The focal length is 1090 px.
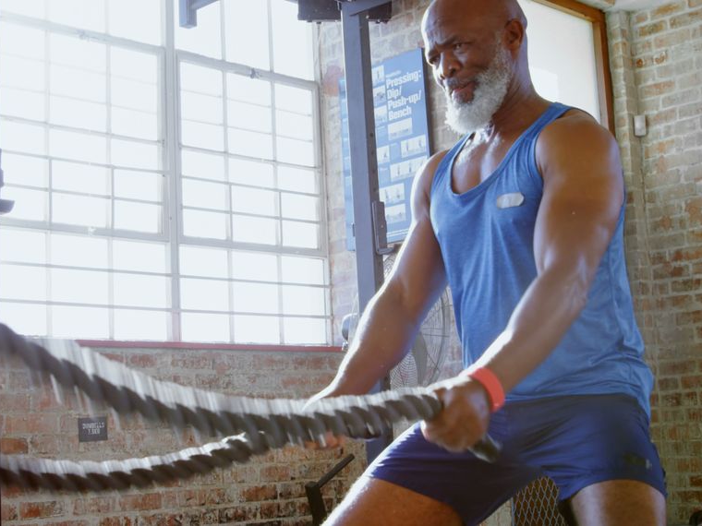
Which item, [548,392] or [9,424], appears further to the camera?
[9,424]

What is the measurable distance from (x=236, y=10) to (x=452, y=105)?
211 inches

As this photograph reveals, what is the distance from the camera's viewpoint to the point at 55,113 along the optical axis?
20.0 feet

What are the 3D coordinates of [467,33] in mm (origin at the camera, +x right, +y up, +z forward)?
(214, 420, 1999)

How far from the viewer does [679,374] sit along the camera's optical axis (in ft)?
20.9

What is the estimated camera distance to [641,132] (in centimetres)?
660

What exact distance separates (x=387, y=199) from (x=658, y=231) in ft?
5.34

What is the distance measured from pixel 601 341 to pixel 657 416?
4795 mm

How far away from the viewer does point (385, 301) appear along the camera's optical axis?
6.98 ft

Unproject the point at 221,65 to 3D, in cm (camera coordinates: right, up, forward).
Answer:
(-83, 126, 693)

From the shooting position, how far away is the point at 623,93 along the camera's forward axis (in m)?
6.62

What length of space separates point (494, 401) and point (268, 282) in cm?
560

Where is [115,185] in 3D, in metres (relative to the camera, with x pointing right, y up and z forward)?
(-1.37, 0.45, 6.32)

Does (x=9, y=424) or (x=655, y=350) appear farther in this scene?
(x=655, y=350)

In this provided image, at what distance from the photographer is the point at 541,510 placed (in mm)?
5394

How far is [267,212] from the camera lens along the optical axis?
709cm

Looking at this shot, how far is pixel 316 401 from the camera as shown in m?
1.39

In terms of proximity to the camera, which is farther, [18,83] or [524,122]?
[18,83]

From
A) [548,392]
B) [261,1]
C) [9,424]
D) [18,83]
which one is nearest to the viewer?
[548,392]

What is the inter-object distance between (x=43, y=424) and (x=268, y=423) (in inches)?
165

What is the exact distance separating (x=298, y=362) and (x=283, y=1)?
2563mm

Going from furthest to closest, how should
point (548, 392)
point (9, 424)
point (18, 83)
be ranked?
point (18, 83), point (9, 424), point (548, 392)

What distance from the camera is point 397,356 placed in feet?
6.84
